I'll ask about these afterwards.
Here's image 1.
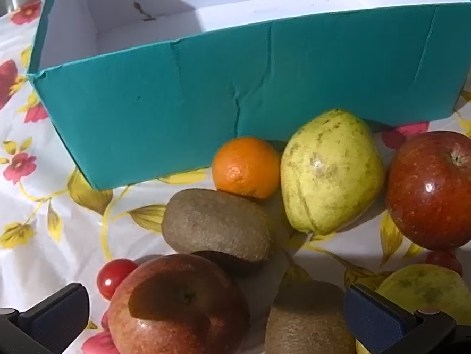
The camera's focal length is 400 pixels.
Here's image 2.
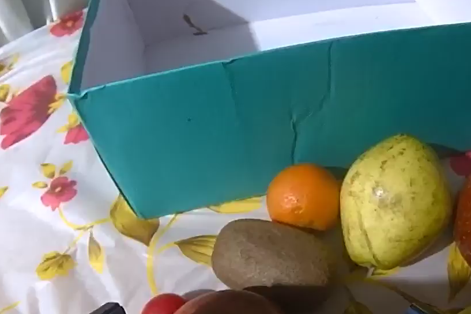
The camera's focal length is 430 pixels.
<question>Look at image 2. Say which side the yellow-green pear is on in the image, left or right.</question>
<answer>right</answer>
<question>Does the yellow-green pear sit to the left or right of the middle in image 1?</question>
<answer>right</answer>
